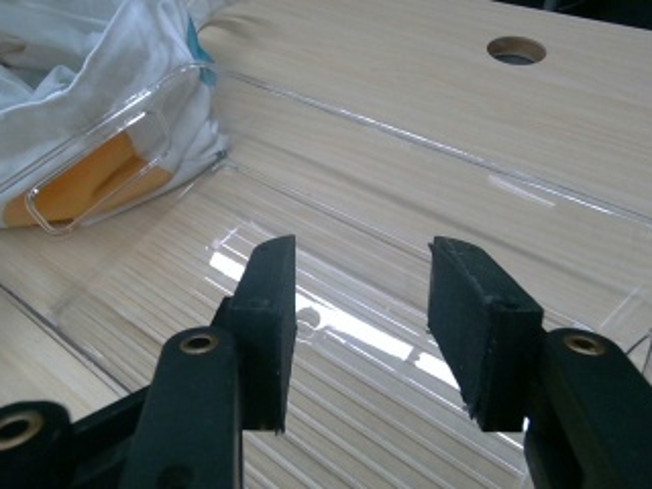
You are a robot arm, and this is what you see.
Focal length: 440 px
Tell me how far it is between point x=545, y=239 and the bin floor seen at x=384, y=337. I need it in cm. about 11.4 centimeters
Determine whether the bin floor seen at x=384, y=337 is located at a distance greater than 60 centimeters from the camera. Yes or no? no
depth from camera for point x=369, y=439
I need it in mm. about 195 millimeters
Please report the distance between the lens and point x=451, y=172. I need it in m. about 0.296 meters
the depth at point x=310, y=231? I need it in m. about 0.272 meters
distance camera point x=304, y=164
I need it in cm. about 31.0 centimeters
